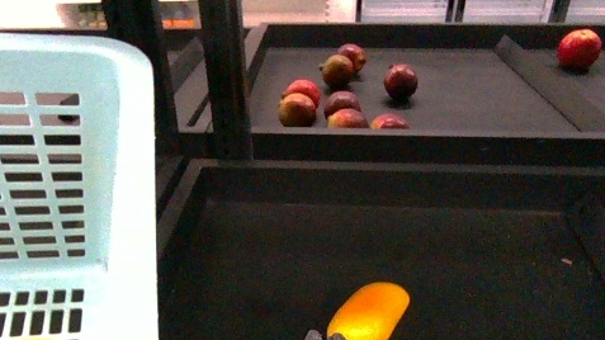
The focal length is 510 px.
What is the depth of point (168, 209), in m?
0.768
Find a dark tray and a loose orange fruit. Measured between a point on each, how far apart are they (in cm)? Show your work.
Dark tray: pixel (486, 308), depth ~ 64.1 cm
Loose orange fruit: pixel (370, 316), depth ~ 60.8 cm
Difference across the image ~ 15.3 cm
Depth difference = 64.1 - 60.8 = 3.3 cm
Straight-line distance = sqrt(difference across the image**2 + depth difference**2) = sqrt(15.3**2 + 3.3**2) = 15.7 cm
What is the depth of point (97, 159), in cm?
33.2
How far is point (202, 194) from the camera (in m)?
0.823
